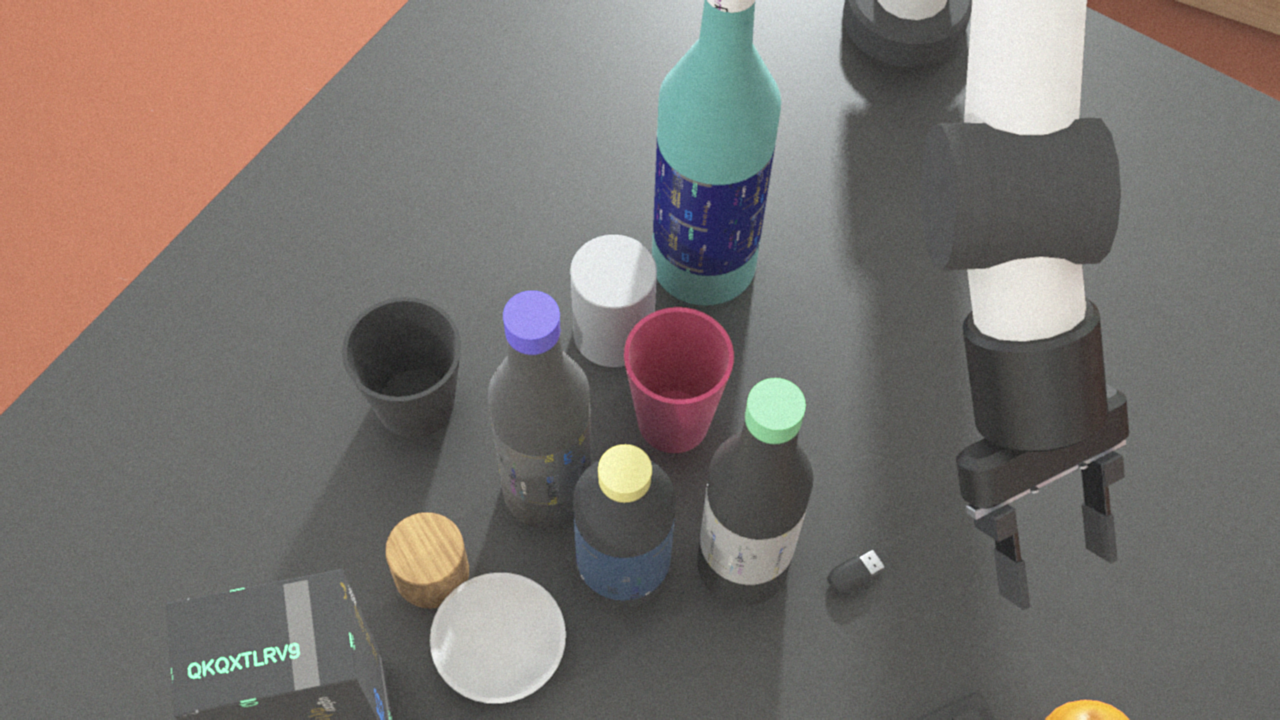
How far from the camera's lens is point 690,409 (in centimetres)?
95.5

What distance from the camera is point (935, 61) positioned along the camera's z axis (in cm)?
118.8

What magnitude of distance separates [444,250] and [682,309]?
0.22 meters

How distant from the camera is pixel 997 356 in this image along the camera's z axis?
79.1cm

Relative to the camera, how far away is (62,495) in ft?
3.32

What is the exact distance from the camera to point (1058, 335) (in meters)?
0.78

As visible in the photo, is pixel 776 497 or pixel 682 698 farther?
pixel 682 698

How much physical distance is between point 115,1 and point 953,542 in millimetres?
1485

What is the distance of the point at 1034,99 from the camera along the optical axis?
0.75m

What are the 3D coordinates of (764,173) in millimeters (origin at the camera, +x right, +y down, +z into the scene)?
(79, -119, 972)

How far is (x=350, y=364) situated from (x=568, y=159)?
26.2 cm

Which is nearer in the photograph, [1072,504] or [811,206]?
[1072,504]

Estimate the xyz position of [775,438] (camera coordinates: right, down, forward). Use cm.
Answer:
(7.1, 4.1, 79.5)

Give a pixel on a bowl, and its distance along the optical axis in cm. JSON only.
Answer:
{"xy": [497, 638], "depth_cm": 96.5}

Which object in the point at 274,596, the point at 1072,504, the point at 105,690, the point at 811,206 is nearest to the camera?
the point at 274,596

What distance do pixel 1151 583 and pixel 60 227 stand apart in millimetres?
1383

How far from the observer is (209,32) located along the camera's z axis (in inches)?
78.74

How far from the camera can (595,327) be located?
101.8 centimetres

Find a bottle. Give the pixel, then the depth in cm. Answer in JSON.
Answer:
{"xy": [756, 499], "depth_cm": 84.7}
